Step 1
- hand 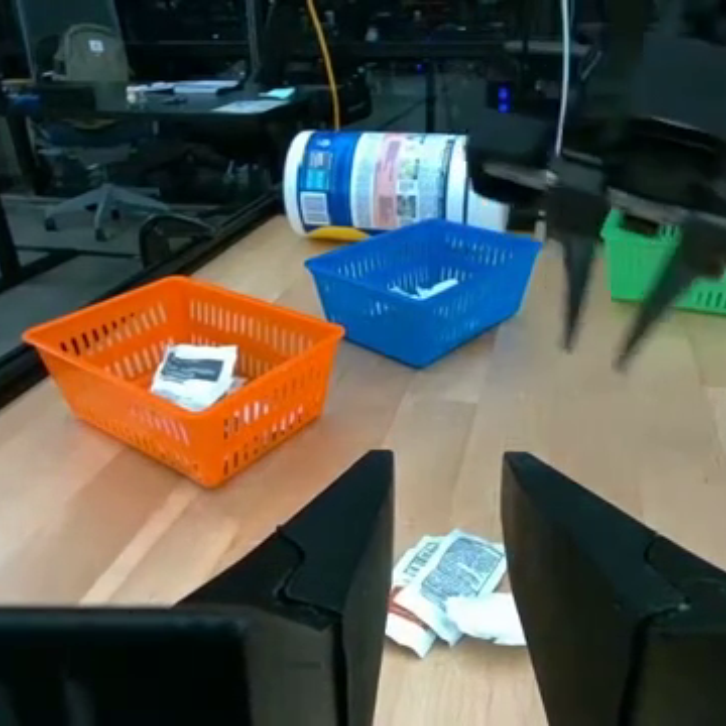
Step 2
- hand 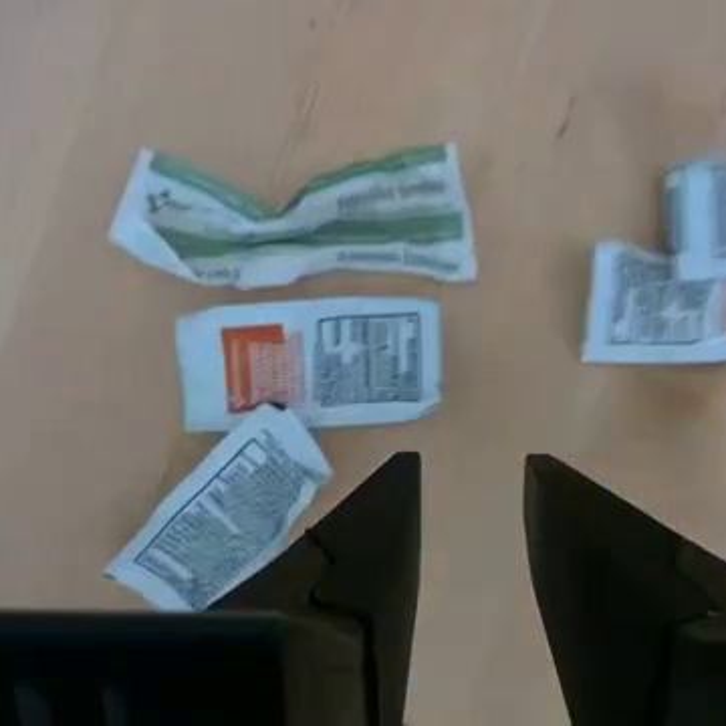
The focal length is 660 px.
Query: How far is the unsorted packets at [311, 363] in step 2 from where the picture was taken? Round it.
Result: Roughly 15 cm
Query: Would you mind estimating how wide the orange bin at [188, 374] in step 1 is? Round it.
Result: Roughly 17 cm
